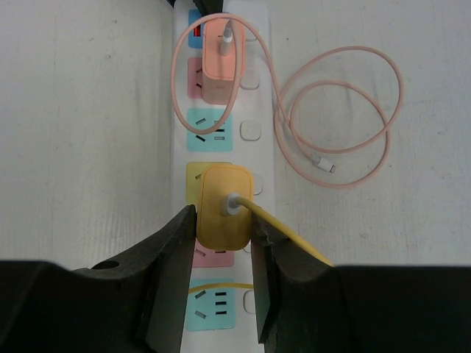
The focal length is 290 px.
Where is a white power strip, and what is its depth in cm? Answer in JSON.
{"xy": [244, 143], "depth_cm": 22.9}
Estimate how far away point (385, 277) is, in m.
0.033
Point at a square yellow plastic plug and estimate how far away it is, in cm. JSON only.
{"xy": [219, 232], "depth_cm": 13.9}
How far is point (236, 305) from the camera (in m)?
0.203
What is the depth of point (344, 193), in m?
0.254
